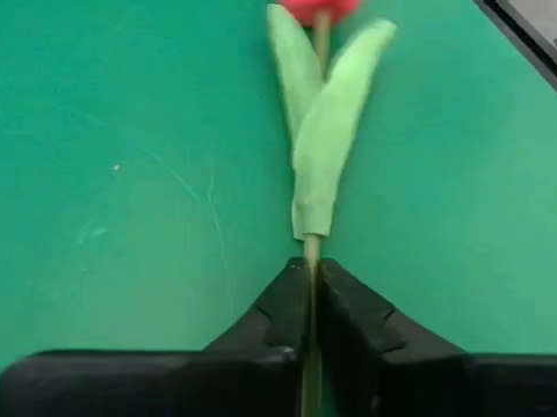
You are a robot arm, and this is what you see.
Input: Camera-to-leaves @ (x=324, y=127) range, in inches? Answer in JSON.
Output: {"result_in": 4.5}
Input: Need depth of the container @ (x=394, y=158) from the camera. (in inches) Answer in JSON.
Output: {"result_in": null}
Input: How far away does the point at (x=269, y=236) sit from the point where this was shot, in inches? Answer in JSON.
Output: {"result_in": 4.4}
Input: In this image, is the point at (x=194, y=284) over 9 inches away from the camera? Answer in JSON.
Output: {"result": false}
